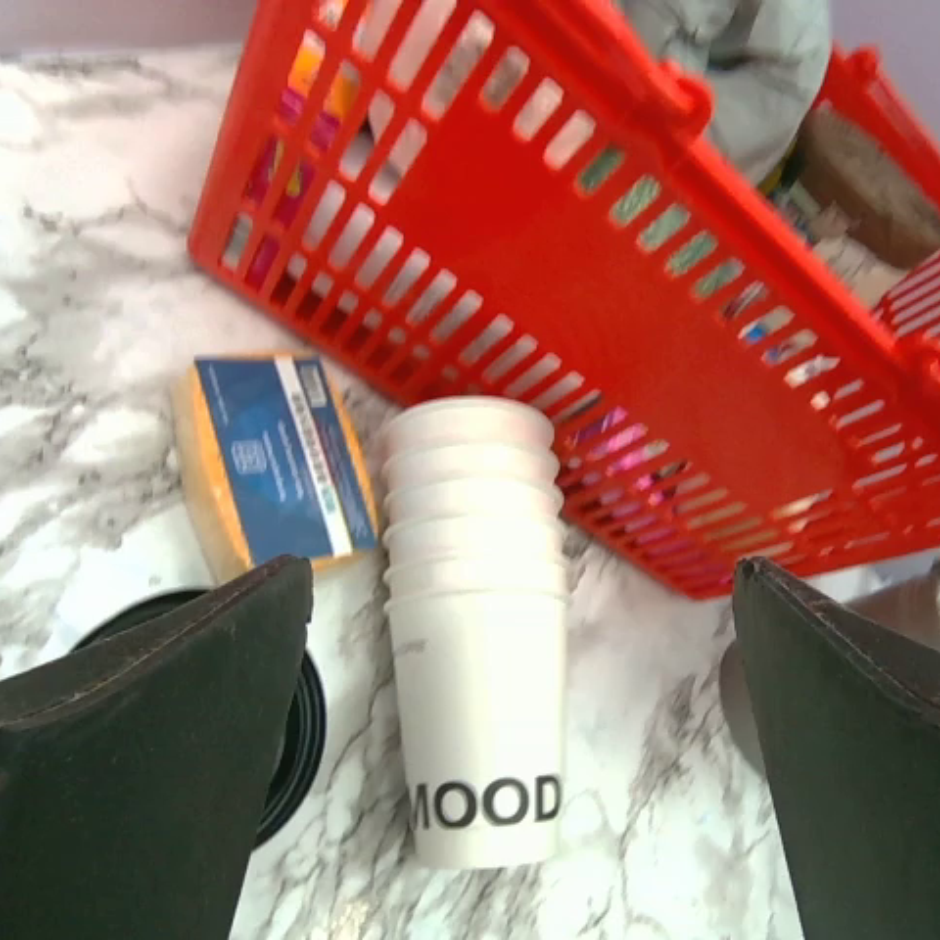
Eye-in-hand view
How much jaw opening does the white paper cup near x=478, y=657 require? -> 6.8 cm
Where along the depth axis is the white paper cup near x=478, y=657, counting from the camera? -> 31.6 cm
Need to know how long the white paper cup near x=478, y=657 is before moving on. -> 10.6 cm
